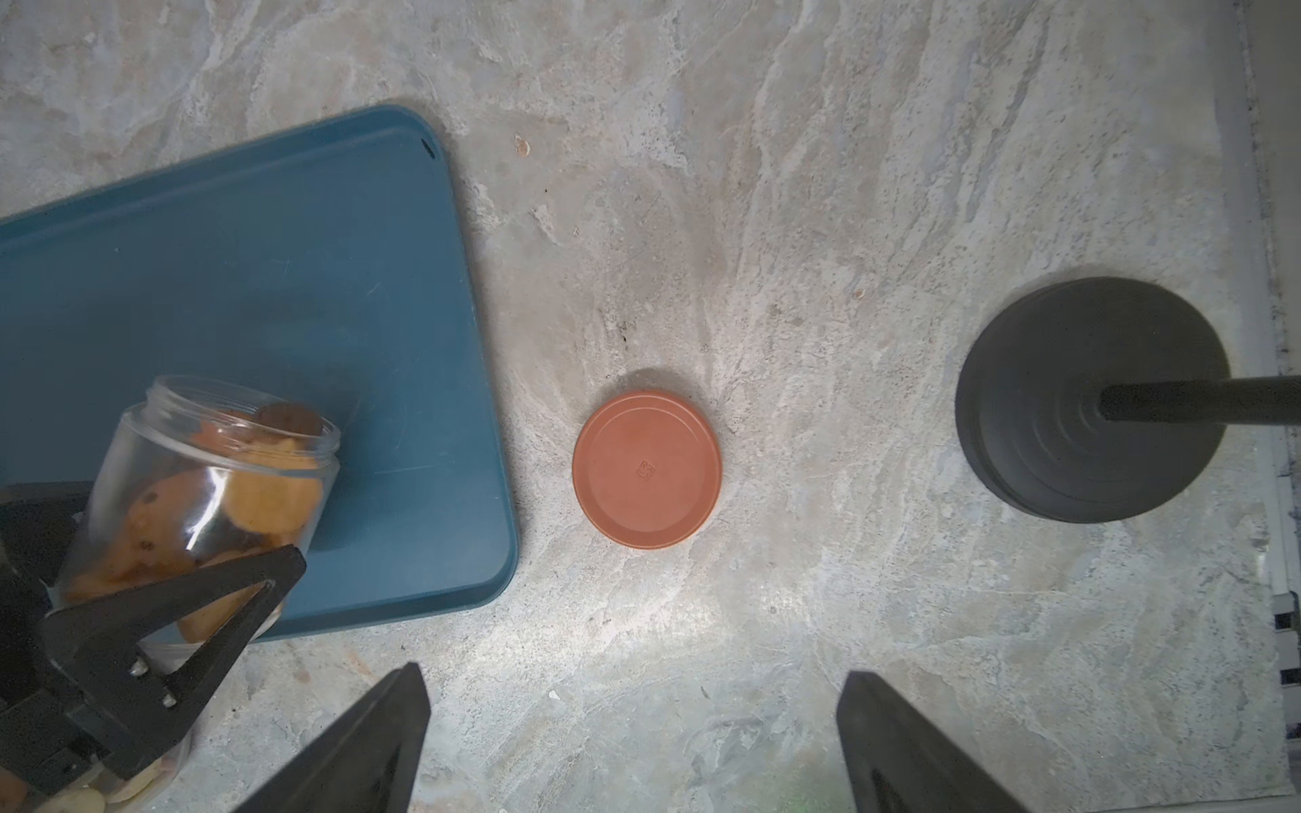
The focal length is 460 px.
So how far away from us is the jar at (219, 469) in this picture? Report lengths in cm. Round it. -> Approx. 20 cm
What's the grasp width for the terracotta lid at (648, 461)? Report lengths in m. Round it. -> Approx. 0.08 m
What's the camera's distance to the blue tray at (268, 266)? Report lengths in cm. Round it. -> Approx. 28 cm
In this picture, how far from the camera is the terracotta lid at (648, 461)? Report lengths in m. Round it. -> Approx. 0.25 m
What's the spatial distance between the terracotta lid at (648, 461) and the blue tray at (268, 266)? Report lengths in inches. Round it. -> Approx. 10 in
